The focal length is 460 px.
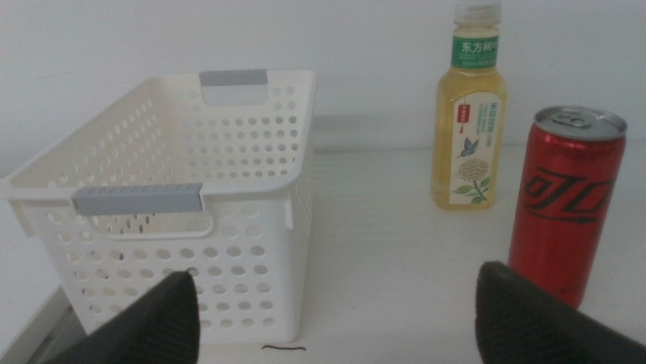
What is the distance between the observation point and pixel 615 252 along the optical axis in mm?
410

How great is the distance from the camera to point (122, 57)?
576mm

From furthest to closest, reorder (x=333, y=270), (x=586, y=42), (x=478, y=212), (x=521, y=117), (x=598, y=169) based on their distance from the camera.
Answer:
1. (x=521, y=117)
2. (x=586, y=42)
3. (x=478, y=212)
4. (x=333, y=270)
5. (x=598, y=169)

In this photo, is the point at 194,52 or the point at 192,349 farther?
the point at 194,52

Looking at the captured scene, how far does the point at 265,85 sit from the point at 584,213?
1.038 ft

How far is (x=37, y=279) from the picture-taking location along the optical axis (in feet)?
1.36

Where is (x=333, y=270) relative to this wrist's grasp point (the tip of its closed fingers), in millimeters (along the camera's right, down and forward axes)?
(5, 48, 291)

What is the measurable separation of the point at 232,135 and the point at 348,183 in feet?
0.49

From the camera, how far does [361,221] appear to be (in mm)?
478

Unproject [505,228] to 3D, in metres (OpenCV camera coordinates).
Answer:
(0.180, 0.045, 0.455)

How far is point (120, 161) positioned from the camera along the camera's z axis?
0.40 meters

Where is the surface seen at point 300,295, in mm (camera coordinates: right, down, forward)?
(-17, 85, 343)

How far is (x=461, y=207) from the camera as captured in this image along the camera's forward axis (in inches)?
18.92

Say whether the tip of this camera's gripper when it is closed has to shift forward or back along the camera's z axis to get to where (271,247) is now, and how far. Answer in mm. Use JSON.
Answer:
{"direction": "forward", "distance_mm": 155}

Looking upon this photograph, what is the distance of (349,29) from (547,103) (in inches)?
10.83

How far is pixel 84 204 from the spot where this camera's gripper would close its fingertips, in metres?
0.19

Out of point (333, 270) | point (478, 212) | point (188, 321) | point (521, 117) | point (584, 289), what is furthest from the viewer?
point (521, 117)

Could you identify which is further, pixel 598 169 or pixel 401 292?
pixel 401 292

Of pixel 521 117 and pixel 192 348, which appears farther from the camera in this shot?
pixel 521 117

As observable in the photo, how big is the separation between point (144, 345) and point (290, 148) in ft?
1.40

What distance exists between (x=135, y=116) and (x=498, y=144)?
0.35 metres

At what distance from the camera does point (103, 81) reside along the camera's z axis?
1.941 ft

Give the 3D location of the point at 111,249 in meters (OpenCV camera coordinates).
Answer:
(-0.125, 0.039, 0.270)

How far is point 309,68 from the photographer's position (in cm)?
58.7

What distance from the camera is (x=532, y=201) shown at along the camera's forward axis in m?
0.32

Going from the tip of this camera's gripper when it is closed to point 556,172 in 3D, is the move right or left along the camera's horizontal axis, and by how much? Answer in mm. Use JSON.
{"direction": "right", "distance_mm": 144}

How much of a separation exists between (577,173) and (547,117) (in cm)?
4.4
